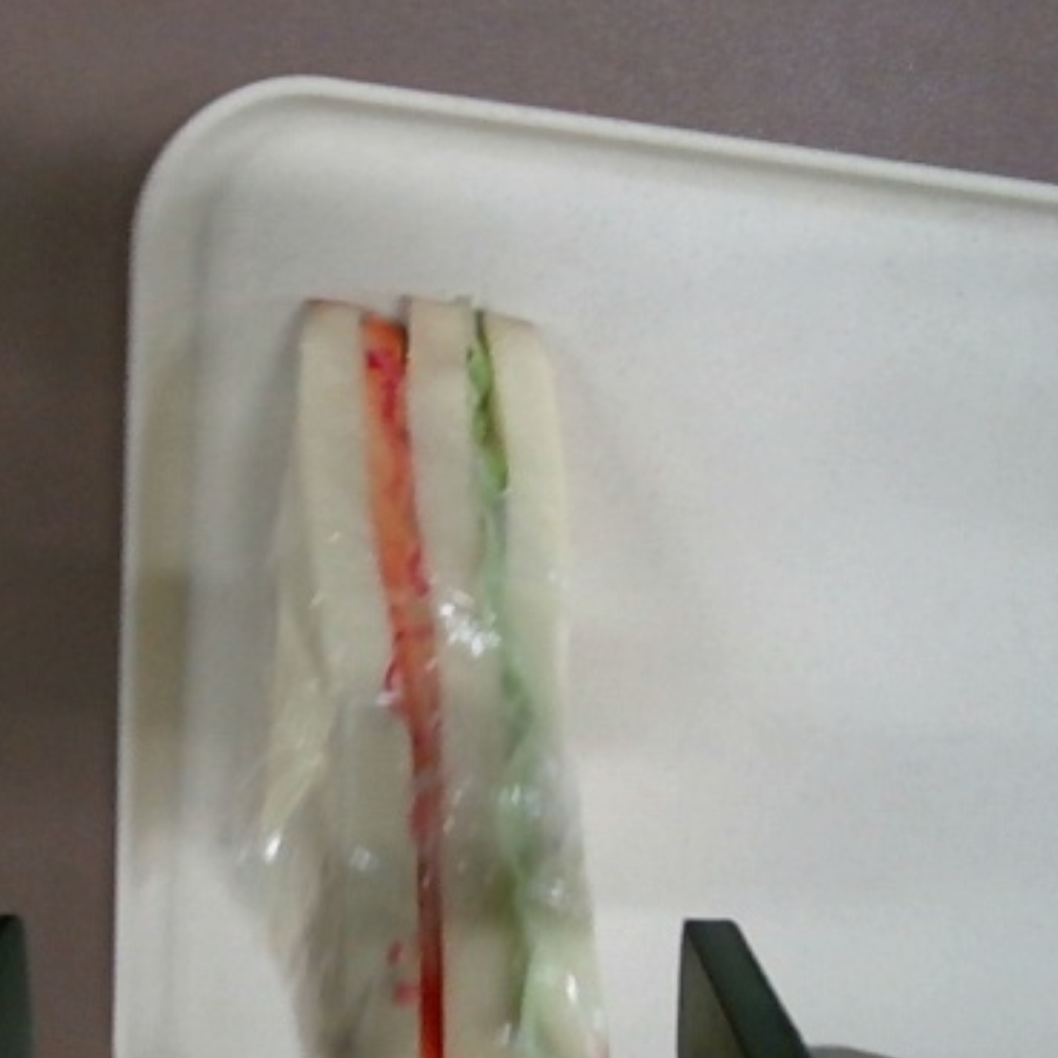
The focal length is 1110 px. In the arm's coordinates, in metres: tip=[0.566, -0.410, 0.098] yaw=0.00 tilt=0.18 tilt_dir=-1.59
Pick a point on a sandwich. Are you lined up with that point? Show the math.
Sandwich: pixel (438, 733)
Spot straight below the gripper: (375, 812)
Error right in the picture ~ 0.011 m
Error up in the picture ~ 0.009 m
Picture right, in the arm's axes = (cos(yaw), sin(yaw)) = (cos(0.00), sin(0.00)) = (1.000, 0.000)
Picture up, in the arm's axes = (-sin(yaw), cos(yaw)) = (0.000, 1.000)
Move = error right * picture right + error up * picture up = 0.011 * (1.000, 0.000) + 0.009 * (0.000, 1.000) = (0.011, 0.009) m
Goal = tip + move = (0.566, -0.410) + (0.011, 0.009) = (0.577, -0.401) m
Distance to move = sqrt(0.011**2 + 0.009**2) = 0.014 m
Lined up (within 0.02 m)? 0.014 < 0.02, so yes
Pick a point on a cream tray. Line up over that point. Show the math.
Cream tray: pixel (896, 593)
Spot straight below the gripper: (375, 812)
Error right in the picture ~ 0.114 m
Error up in the picture ~ 0.016 m
Picture right, in the arm's axes = (cos(yaw), sin(yaw)) = (cos(0.00), sin(0.00)) = (1.000, 0.000)
Picture up, in the arm's axes = (-sin(yaw), cos(yaw)) = (0.000, 1.000)
Move = error right * picture right + error up * picture up = 0.114 * (1.000, 0.000) + 0.016 * (0.000, 1.000) = (0.114, 0.016) m
Goal = tip + move = (0.566, -0.410) + (0.114, 0.016) = (0.680, -0.394) m
Distance to move = sqrt(0.114**2 + 0.016**2) = 0.115 m
Lined up already (within 0.02 m)? 0.115 >= 0.02, so no
